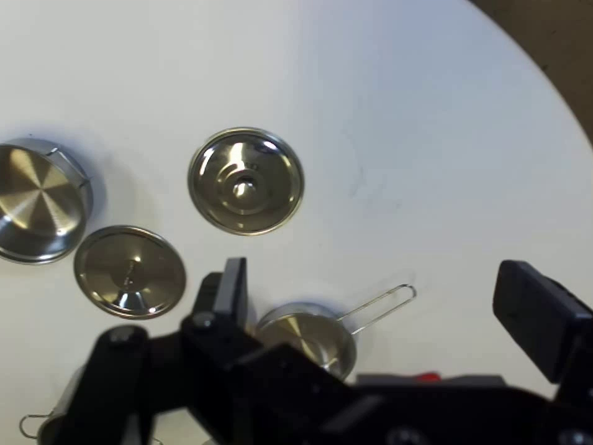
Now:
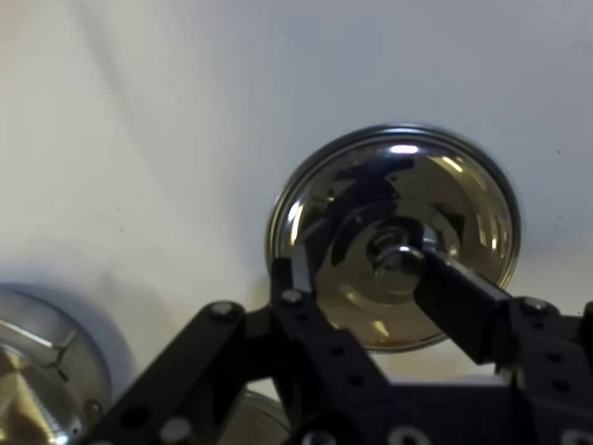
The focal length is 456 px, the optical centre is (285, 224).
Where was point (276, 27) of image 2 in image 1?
[230, 77]
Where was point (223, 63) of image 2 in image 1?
[202, 83]
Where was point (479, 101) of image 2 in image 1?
[303, 138]
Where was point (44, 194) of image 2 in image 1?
[94, 107]
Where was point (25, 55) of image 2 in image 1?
[111, 43]
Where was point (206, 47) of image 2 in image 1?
[197, 73]
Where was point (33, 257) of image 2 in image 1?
[75, 135]
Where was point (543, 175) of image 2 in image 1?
[320, 178]
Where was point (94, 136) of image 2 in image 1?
[130, 90]
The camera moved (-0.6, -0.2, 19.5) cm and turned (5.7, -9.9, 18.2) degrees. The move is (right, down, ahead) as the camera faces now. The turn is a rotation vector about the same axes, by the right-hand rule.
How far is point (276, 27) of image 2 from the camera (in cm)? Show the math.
Match in image 1: (230, 77)
Lens distortion: small
Without the rotation = (230, 77) rotated by (-5.7, 9.9, -18.2) degrees = (274, 138)
Shift in y = 138 - 27 = 111 px
Pixels from centre = 138 - 224 = -86 px
Depth = (focal length · move down - pixels from centre · move ahead) / shift = (456 · (-0.2) - (-86) · 19.5) / 111 = (-91.2 - (-1677)) / 111 = 1585.8 / 111 = 14.3 cm
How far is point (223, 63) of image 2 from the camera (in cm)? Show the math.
Match in image 1: (202, 83)
Lens distortion: small
Without the rotation = (202, 83) rotated by (-5.7, 9.9, -18.2) degrees = (251, 152)
Shift in y = 152 - 63 = 89 px
Pixels from centre = 152 - 224 = -72 px
Depth = (focal length · move down - pixels from centre · move ahead) / shift = (456 · (-0.2) - (-72) · 19.5) / 89 = (-91.2 - (-1404)) / 89 = 1312.8 / 89 = 14.8 cm
